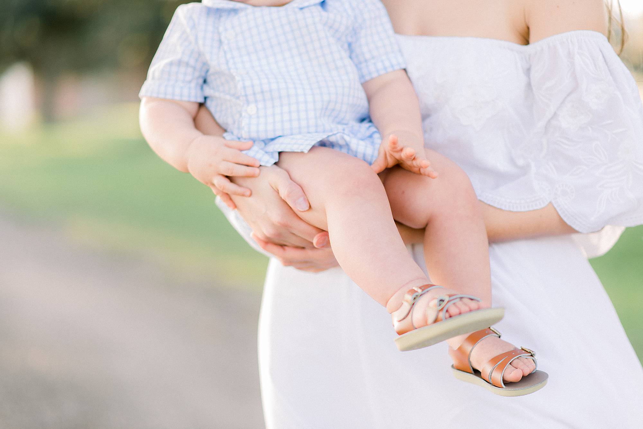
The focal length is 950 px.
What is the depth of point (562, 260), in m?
1.29
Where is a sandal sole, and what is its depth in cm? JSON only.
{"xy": [448, 329], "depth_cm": 102.1}
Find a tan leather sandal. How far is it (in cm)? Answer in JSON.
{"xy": [438, 319], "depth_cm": 102.8}
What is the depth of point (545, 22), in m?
1.28
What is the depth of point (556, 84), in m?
1.27
